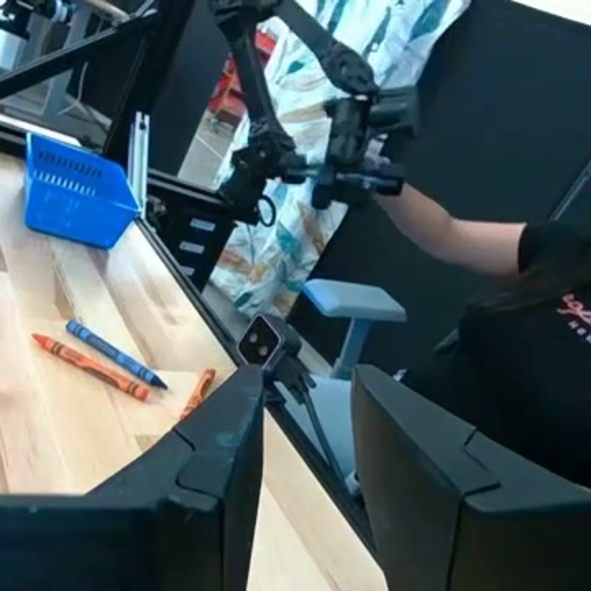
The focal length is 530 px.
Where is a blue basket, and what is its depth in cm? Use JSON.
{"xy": [81, 206], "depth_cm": 53.0}
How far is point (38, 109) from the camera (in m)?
3.58
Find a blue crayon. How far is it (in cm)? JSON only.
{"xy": [76, 329], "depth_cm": 41.8}
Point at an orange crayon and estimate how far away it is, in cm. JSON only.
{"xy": [123, 384], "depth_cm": 39.0}
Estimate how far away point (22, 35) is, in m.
1.61
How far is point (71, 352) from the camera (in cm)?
39.0
